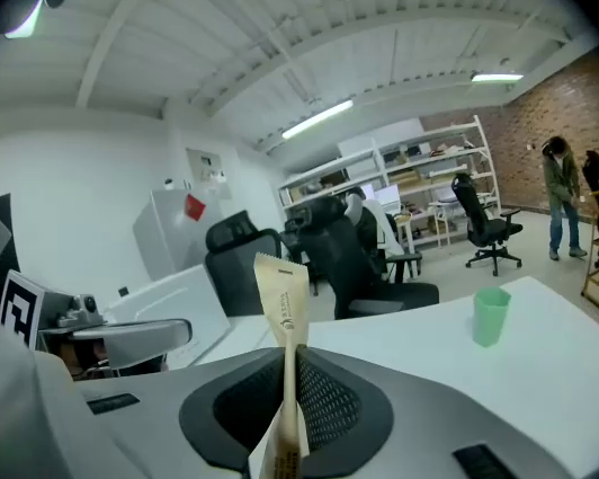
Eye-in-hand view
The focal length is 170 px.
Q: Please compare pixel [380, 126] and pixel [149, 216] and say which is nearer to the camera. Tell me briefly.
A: Pixel [149, 216], by the look of it.
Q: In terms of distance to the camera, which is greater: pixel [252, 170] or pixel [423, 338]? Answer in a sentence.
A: My answer is pixel [252, 170].
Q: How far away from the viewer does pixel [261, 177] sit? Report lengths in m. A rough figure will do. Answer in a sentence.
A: It's about 3.8 metres away.
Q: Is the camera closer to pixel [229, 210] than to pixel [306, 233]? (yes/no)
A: no
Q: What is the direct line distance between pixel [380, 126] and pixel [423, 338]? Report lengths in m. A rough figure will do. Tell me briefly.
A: roughly 4.9 metres
